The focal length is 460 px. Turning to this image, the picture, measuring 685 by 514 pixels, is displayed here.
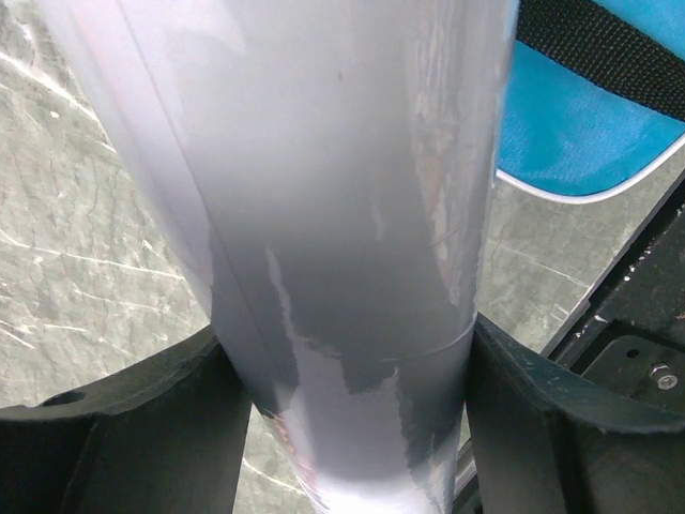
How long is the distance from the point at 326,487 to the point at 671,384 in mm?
204

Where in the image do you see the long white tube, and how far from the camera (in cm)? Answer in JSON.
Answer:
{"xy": [336, 182], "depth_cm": 6.6}

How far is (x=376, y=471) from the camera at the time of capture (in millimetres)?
123

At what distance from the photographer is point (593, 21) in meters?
0.136

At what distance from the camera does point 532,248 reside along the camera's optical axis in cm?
20.5

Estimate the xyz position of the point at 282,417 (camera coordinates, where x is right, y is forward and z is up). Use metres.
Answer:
(-0.015, 0.114, -0.039)

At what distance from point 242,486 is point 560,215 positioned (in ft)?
0.880

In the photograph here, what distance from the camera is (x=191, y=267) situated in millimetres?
88

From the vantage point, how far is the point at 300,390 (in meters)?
0.101

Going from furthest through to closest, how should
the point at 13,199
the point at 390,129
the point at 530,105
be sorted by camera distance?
the point at 13,199 > the point at 530,105 > the point at 390,129

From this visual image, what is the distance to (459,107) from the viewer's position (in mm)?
65

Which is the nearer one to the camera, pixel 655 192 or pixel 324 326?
pixel 324 326

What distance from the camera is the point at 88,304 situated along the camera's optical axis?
240 millimetres

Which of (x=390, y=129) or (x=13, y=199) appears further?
(x=13, y=199)

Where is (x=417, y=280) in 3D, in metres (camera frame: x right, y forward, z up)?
(0.013, 0.081, -0.004)

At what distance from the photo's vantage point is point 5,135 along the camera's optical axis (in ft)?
0.643

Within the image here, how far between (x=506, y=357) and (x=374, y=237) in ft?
0.149
